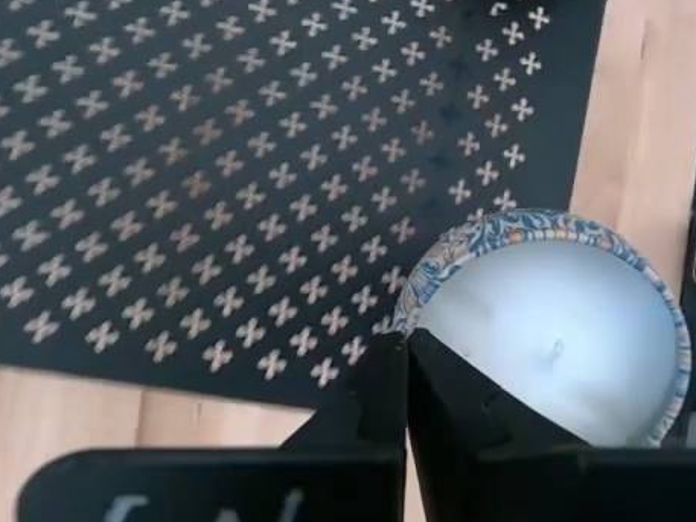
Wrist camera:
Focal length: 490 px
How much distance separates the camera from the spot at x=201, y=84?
Around 5.6 inches

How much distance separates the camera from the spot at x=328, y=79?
Around 5.9 inches

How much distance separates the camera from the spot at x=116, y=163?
Around 5.4 inches

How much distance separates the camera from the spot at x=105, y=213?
Around 5.4 inches

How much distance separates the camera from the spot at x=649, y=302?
Around 4.2 inches

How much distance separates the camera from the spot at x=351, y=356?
Around 6.0 inches

